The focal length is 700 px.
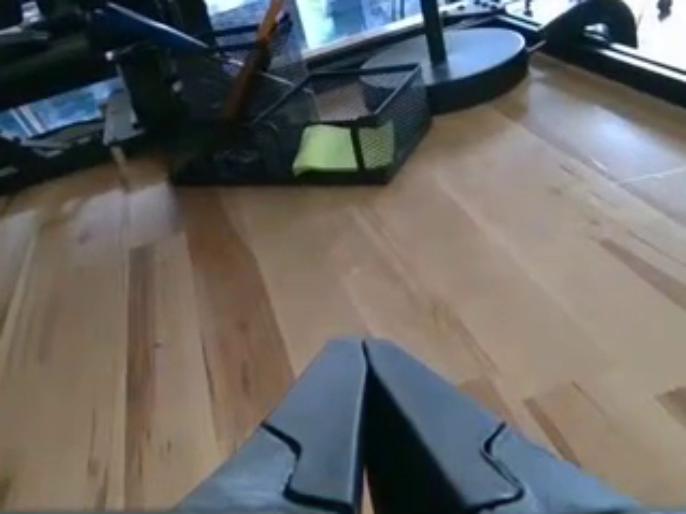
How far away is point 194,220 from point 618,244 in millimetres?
301

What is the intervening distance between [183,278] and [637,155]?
0.31 meters

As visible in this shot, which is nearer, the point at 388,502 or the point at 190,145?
the point at 388,502

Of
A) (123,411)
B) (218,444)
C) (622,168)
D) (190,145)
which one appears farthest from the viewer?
(190,145)

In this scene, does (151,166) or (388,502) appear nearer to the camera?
(388,502)

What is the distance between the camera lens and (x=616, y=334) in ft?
1.08

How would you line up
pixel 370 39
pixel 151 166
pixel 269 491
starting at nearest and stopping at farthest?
1. pixel 269 491
2. pixel 151 166
3. pixel 370 39

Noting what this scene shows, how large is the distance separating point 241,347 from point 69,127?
537mm

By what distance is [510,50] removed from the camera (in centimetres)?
62.4

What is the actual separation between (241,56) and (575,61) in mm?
299

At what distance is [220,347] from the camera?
385mm

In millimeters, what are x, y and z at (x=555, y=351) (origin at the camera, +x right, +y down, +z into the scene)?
(97, 43, 327)

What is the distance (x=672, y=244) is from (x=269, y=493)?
364 mm

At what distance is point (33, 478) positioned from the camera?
0.33m

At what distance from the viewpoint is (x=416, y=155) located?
0.54 m

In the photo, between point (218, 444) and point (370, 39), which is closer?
point (218, 444)

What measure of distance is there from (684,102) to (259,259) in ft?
1.06

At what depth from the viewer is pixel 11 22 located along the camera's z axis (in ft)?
1.65

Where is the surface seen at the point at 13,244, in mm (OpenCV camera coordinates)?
(-277, -11, 570)

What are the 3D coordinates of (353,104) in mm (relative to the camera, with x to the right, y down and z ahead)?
(9, -145, 664)

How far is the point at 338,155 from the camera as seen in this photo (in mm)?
535

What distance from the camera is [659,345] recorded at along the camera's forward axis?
1.035 ft

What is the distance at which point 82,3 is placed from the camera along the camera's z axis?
0.49 metres
